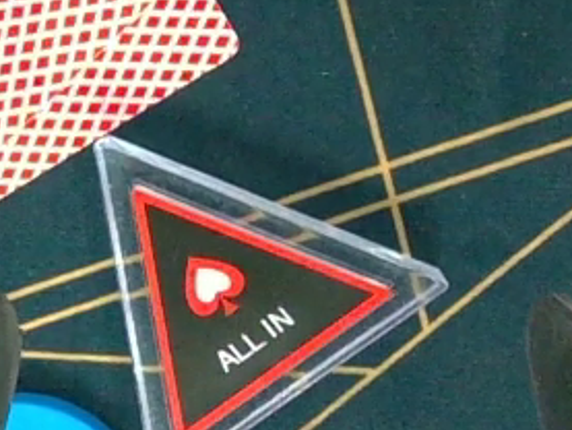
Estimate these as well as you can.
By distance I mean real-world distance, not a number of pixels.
The Euclidean distance from the spot at <269, 34> to the spot at <281, 36> measures 0.1 inches.
The spot at <461, 56> has a depth from the camera of 6.6 inches.
The distance of the spot at <407, 373> from the spot at <108, 275> is about 2.5 inches.
